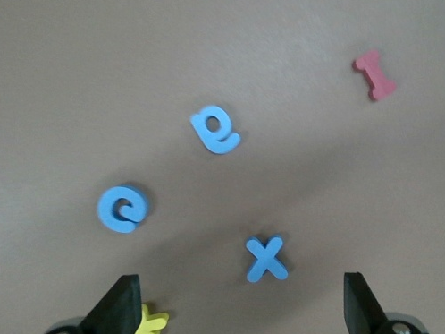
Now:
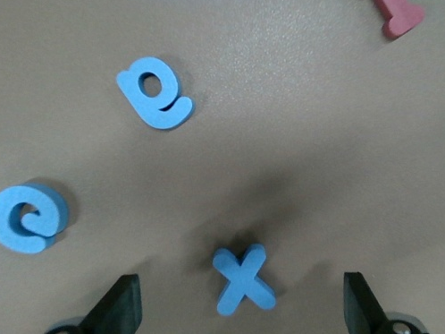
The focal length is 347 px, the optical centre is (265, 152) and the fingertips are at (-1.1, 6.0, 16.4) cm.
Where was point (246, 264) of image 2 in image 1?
[269, 247]
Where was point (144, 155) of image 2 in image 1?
[204, 170]
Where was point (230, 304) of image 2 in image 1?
[256, 275]
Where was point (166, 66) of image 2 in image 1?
[224, 112]
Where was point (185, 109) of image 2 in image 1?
[235, 141]
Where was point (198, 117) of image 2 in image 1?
[242, 146]
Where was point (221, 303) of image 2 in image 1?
[250, 274]
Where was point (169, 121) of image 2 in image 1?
[223, 148]
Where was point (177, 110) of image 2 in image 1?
[229, 142]
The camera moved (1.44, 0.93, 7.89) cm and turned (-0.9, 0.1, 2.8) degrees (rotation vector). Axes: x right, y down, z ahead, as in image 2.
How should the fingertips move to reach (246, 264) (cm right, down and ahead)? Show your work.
Same point in image 1: (269, 247)
Lens distortion: small
With the camera's turn undone = (269, 247) rotated by (0.9, -0.1, -2.8) degrees = (273, 241)
Disparity in x = 273 - 246 = 27 px
Pixels from centre = 273 - 265 = 8 px
Depth = (focal length · move right - pixels from centre · move ahead) / disparity = (347 · 1.44 - 8 · 7.89) / 27 = (499.68 - 63.12) / 27 = 436.56 / 27 = 16.2 cm
Right of the camera = (x - centre x) · depth / focal length = (246 - 265) · 16.2 / 347 = -0.9 cm
Down from the camera = (y - centre y) · depth / focal length = (264 - 152) · 16.2 / 347 = 5.2 cm
From the fingertips = (right, down, depth) - fingertips = (-0.9, 5.2, 16.2) - (-1.1, 6.0, 16.4) = (0.2, -0.8, -0.2) cm
Between the fingers? yes
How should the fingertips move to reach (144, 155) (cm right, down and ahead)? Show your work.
Same point in image 1: (204, 170)
Lens distortion: small
With the camera's turn undone = (204, 170) rotated by (0.9, -0.1, -2.8) degrees = (204, 168)
Disparity in x = 204 - 144 = 60 px
Pixels from centre = 204 - 265 = -61 px
Depth = (focal length · move right - pixels from centre · move ahead) / disparity = (347 · 1.44 - (-61) · 7.89) / 60 = (499.68 - (-481.29)) / 60 = 980.97 / 60 = 16.3 cm
Right of the camera = (x - centre x) · depth / focal length = (144 - 265) · 16.3 / 347 = -5.7 cm
Down from the camera = (y - centre y) · depth / focal length = (155 - 152) · 16.3 / 347 = 0.1 cm
From the fingertips = (right, down, depth) - fingertips = (-5.7, 0.1, 16.3) - (-1.1, 6.0, 16.4) = (-4.6, -5.9, -0.1) cm
Between the fingers? no
